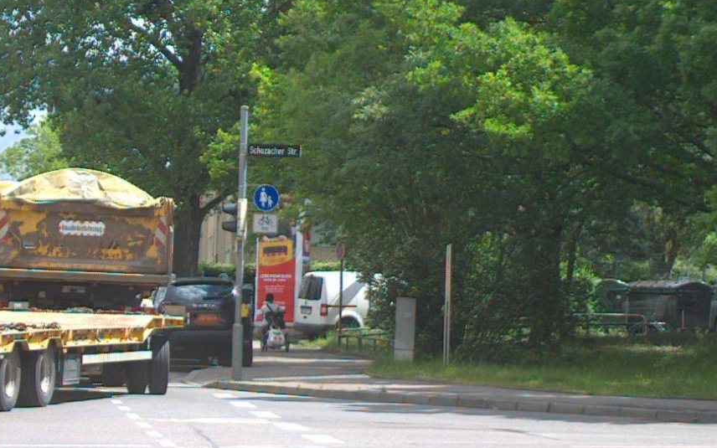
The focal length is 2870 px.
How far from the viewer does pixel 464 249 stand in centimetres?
4798

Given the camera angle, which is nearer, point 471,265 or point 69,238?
point 69,238

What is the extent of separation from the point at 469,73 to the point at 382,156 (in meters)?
4.22

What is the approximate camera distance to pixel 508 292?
48.9m

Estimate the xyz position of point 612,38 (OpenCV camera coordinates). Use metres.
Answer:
(3.90, -2.83, 44.50)

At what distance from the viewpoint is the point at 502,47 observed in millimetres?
42696

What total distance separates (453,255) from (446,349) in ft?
5.09

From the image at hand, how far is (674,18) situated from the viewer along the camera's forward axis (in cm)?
4151

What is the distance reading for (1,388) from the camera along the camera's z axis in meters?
30.3

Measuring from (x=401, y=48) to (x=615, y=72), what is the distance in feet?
25.1

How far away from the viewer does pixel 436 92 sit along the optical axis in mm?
44918

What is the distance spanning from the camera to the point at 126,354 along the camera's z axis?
34440 mm

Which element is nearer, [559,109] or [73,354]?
[73,354]

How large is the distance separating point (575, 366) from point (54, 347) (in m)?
13.6

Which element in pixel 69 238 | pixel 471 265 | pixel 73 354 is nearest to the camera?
pixel 73 354

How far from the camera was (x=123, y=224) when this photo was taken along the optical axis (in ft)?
131

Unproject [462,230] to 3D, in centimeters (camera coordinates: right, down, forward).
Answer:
(176, 11, 4851)

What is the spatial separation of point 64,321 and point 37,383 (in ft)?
15.6

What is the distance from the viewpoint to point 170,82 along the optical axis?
3143 inches

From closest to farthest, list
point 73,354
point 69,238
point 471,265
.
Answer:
1. point 73,354
2. point 69,238
3. point 471,265

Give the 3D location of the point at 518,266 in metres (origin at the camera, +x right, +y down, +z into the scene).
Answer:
(2.65, 0.71, 48.05)

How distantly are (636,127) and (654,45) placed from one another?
1273 millimetres

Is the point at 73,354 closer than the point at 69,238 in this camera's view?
Yes
